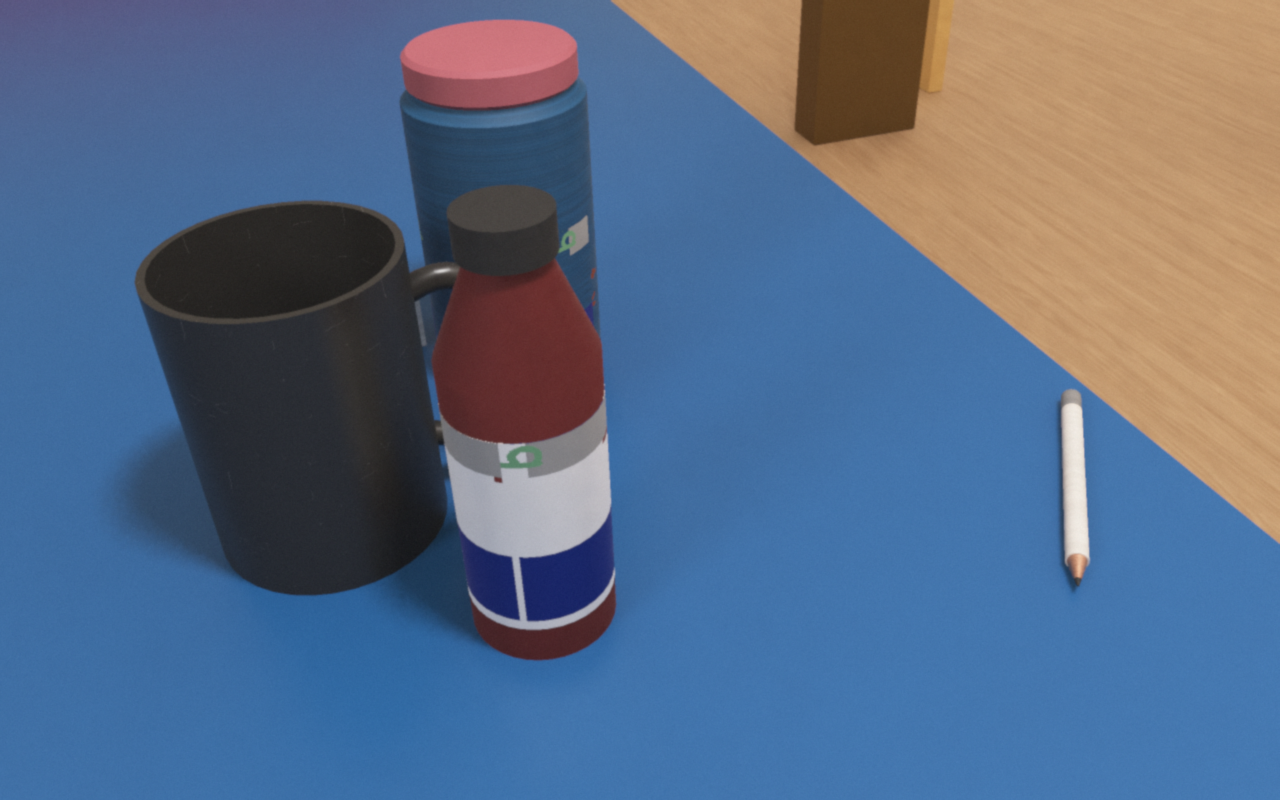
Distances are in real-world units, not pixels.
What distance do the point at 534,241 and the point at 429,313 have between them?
0.907 feet

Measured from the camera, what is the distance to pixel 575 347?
0.31 metres

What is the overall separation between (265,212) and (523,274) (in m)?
0.15

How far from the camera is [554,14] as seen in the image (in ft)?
3.23

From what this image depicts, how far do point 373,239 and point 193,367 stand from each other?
8.3cm

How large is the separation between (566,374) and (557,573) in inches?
2.85

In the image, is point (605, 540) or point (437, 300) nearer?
point (605, 540)

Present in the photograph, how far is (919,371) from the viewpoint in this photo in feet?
1.65

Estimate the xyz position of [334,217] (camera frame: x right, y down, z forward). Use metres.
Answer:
(-0.111, -0.067, 0.399)

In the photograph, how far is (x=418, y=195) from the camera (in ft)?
1.48

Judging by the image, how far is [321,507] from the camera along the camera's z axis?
0.37 metres

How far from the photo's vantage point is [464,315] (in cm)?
30.5

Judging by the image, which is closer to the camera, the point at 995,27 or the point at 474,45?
the point at 474,45

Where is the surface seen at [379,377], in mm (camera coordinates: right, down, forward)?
(-86, -7, 362)

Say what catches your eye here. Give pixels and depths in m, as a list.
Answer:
- bottle [525,430]: 0.312 m
- pen [1074,485]: 0.421 m

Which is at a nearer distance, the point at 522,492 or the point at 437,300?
the point at 522,492

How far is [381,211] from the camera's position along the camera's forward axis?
25.88 inches

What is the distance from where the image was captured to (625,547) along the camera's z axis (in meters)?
0.41
